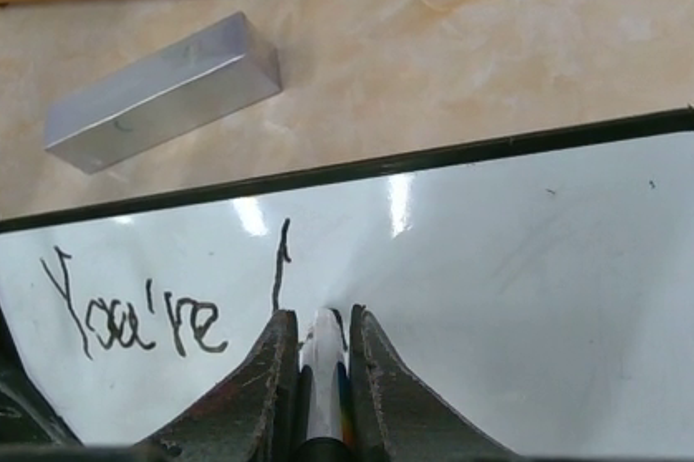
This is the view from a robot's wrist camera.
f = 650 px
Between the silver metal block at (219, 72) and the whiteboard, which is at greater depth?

I'd go with the silver metal block.

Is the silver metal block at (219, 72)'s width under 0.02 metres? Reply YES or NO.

NO.

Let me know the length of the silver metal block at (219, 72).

My estimate is 0.172 metres.

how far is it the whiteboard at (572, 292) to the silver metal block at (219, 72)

About 0.286 metres.

